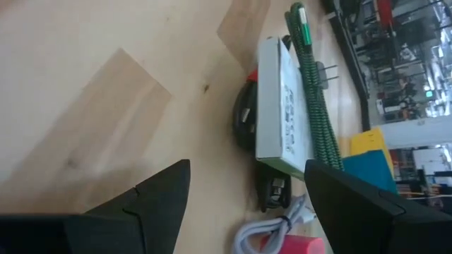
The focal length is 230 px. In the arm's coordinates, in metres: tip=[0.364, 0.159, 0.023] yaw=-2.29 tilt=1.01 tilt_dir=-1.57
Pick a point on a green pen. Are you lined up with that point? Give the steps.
Green pen: at (305, 25)
Going straight down, the gripper lands at: (188, 170)
Error right in the picture ≈ 0.067 m
Error up in the picture ≈ 0.112 m
Picture right, in the arm's axes = (cos(yaw), sin(yaw)) = (cos(-2.29), sin(-2.29)) = (-0.659, -0.752)
Picture up, in the arm's axes = (-sin(yaw), cos(yaw)) = (0.752, -0.659)
Move = error right × picture right + error up × picture up = 0.067 × (-0.659, -0.752) + 0.112 × (0.752, -0.659) = (0.040, -0.124) m
New position = tip + move = (0.364, 0.159) + (0.040, -0.124) = (0.404, 0.035) m
Distance to move = √(0.040² + (-0.124)²) = 0.130 m
Lined up (within 0.02 m)? 0.130 ≥ 0.02, so no
